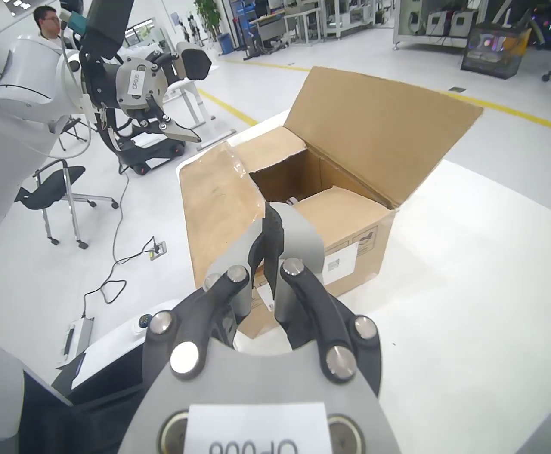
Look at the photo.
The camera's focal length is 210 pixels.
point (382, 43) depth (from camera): 307 cm
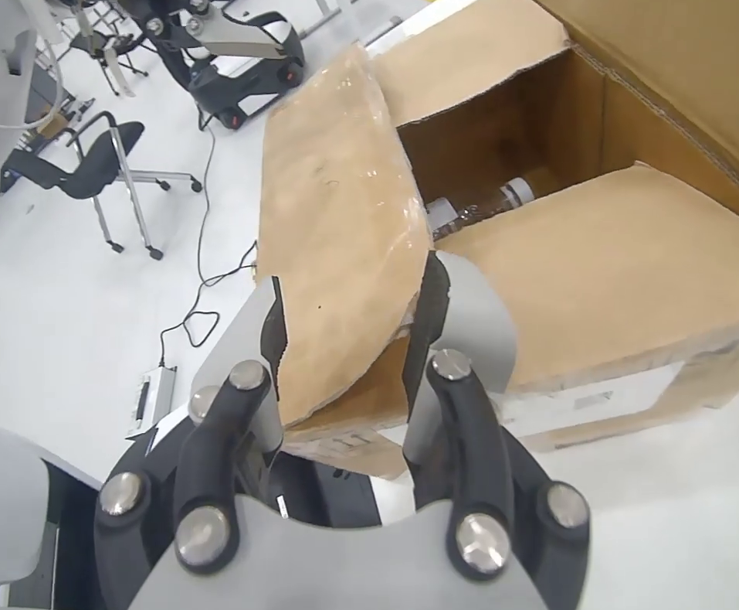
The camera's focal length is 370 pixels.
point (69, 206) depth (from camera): 255 cm
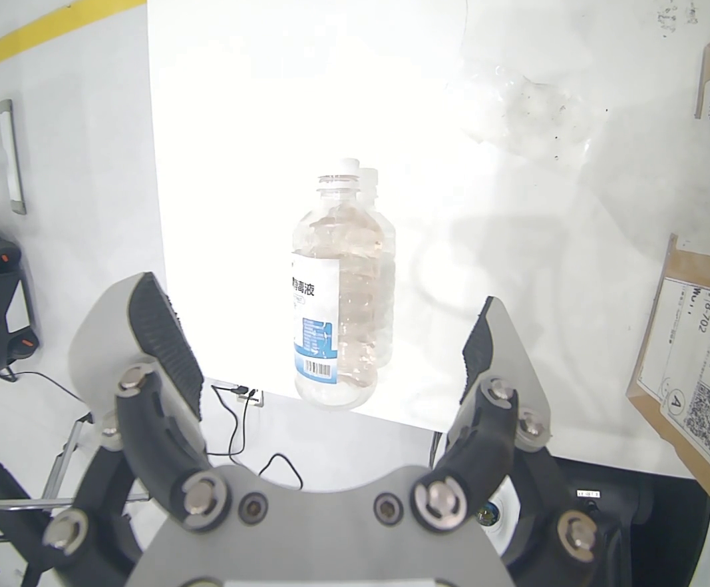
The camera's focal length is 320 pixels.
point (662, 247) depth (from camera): 21 cm
